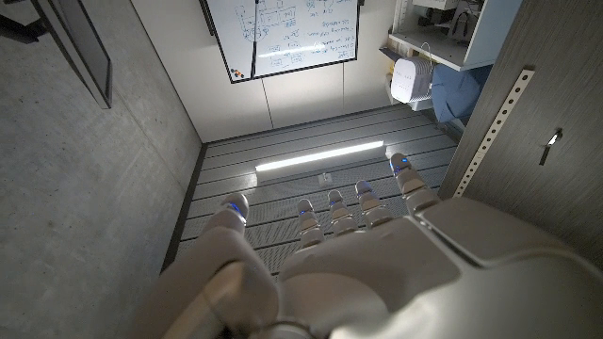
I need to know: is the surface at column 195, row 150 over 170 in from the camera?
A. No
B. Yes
A.
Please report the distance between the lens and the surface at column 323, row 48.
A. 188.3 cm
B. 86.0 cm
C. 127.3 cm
A.
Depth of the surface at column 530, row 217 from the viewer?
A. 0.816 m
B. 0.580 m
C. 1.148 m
C.
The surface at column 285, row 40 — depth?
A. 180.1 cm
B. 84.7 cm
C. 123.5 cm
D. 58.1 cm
A.
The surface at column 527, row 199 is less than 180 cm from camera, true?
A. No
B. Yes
B.
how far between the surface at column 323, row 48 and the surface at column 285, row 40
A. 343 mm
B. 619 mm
A.
